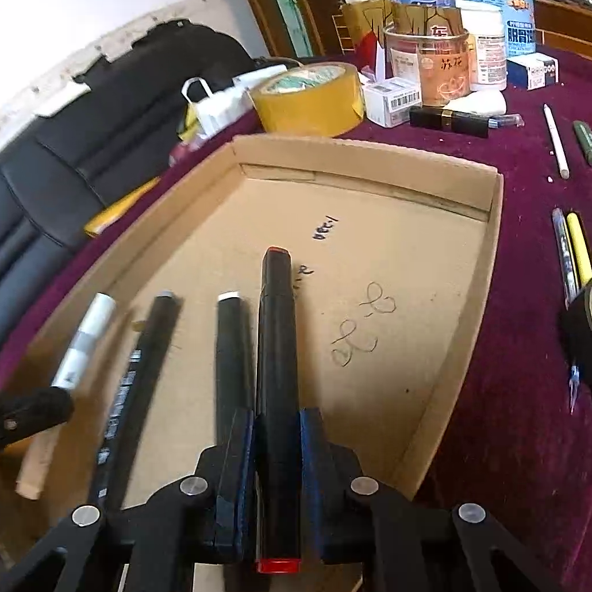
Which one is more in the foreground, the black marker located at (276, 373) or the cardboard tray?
The black marker.
